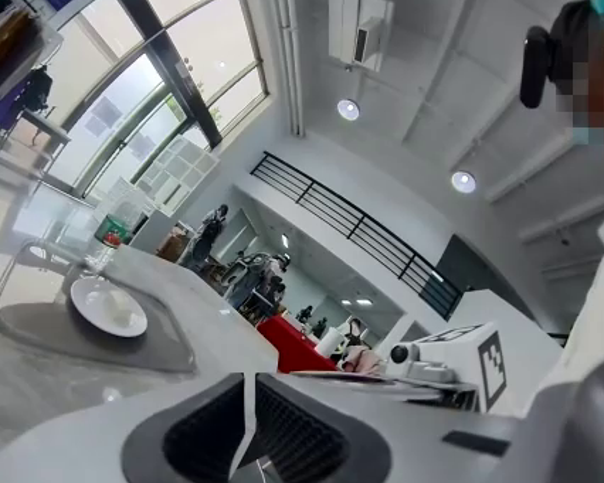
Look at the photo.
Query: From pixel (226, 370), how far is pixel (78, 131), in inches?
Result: 140.9
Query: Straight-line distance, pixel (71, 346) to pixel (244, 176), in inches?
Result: 221.7
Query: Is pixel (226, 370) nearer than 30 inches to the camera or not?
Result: Yes.
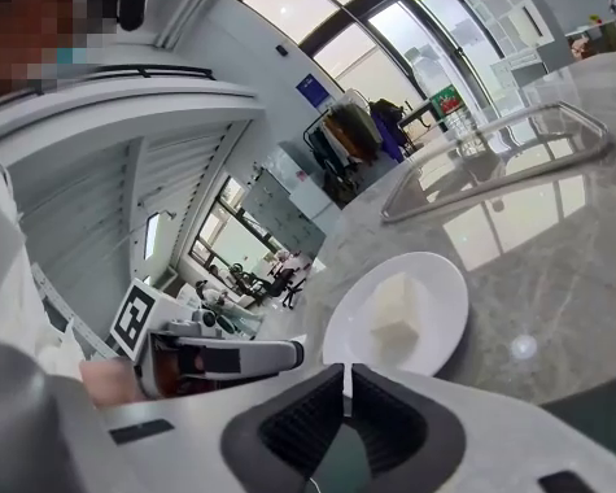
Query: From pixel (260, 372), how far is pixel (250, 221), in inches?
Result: 182.3
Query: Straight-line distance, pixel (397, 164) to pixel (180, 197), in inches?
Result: 155.1
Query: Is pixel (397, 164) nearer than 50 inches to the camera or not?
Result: No.
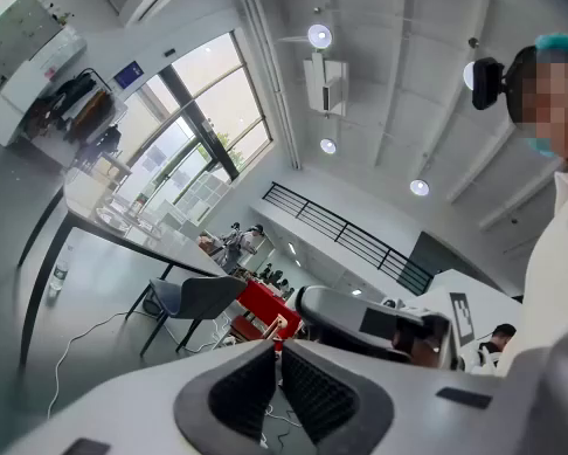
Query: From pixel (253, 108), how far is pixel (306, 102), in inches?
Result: 71.0
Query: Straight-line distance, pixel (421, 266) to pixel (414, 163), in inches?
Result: 121.4
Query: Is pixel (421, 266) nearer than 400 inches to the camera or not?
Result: Yes.
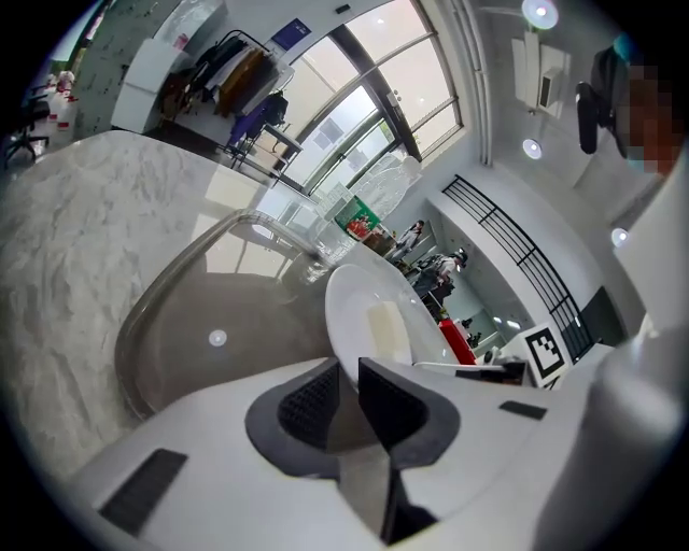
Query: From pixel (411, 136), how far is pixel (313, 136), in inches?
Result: 88.2
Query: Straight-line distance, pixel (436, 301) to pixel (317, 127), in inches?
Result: 159.0
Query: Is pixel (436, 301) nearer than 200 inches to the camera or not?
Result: Yes.
